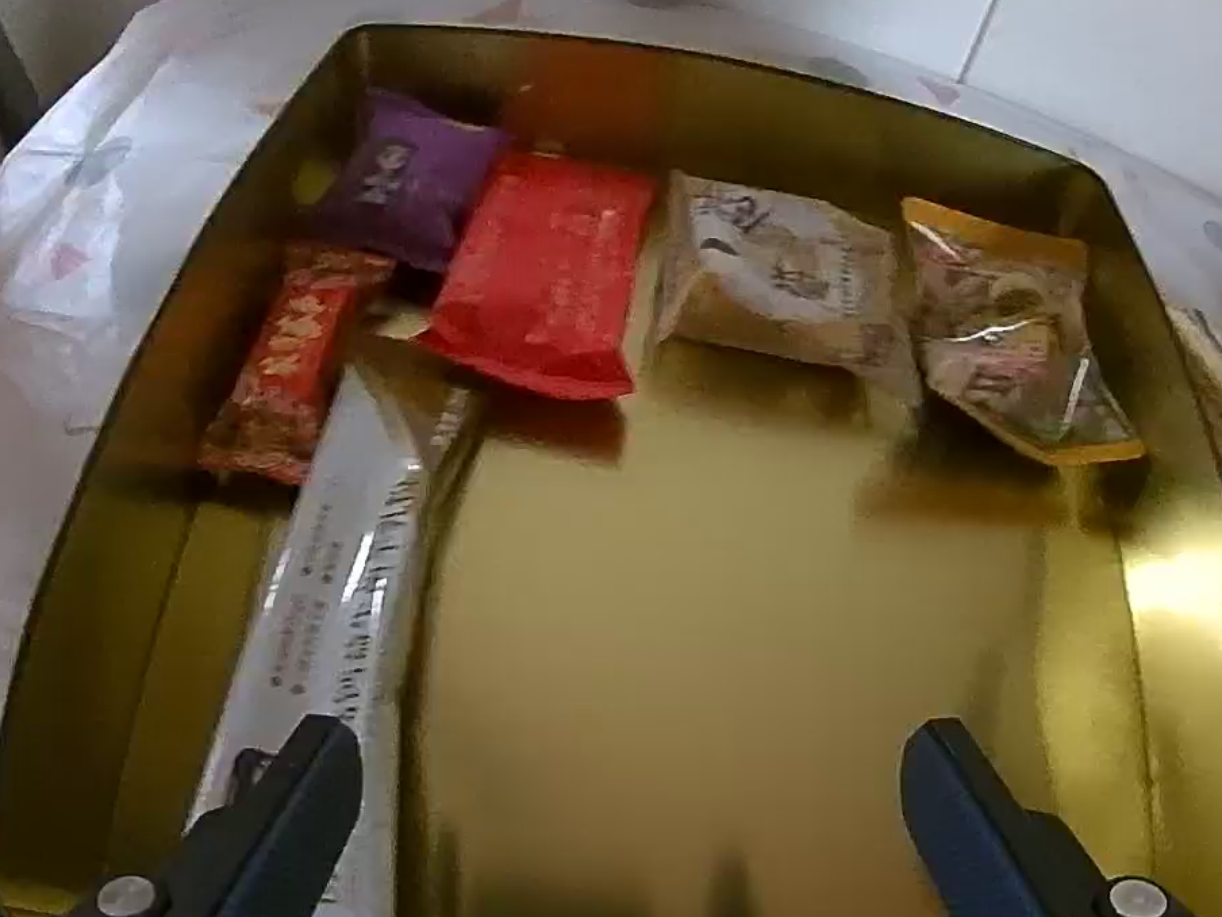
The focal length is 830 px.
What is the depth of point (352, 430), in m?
0.20
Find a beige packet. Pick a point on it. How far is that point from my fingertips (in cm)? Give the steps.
Where the fingertips would meet: pixel (627, 709), depth ≈ 13.1 cm
Beige packet: pixel (779, 287), depth ≈ 23.1 cm
Forward = object depth - fingertip depth = 23.1 - 13.1 = 10.0 cm
Right of the fingertips ≈ 4.4 cm
Down from the fingertips ≈ -9.4 cm
Straight-line distance = √(forward² + right² + down²) = √(10.0² + 4.4² + (-9.4)²) = 14.4 cm
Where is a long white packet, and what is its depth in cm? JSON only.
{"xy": [353, 584], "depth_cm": 17.1}
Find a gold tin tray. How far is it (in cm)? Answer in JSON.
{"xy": [1198, 639], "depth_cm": 18.7}
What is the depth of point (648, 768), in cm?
18.3
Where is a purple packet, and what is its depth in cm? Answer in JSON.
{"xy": [407, 181], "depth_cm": 23.0}
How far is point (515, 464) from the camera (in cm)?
21.8
